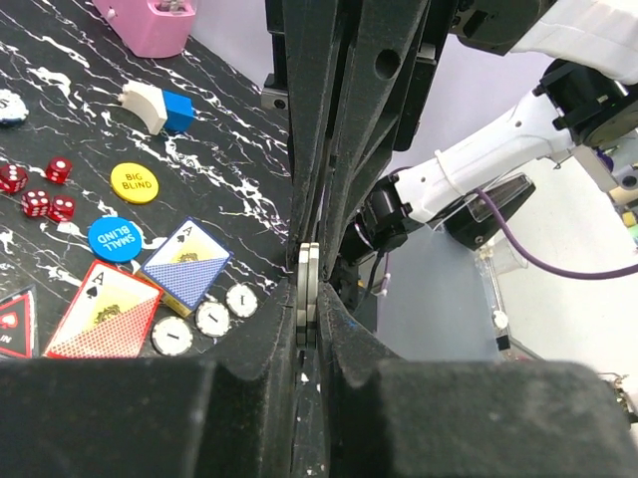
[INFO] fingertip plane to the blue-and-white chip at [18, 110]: 256mm
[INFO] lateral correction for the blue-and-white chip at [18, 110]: left: 284mm
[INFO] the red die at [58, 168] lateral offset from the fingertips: left: 238mm
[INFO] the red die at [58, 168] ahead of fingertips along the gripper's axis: 205mm
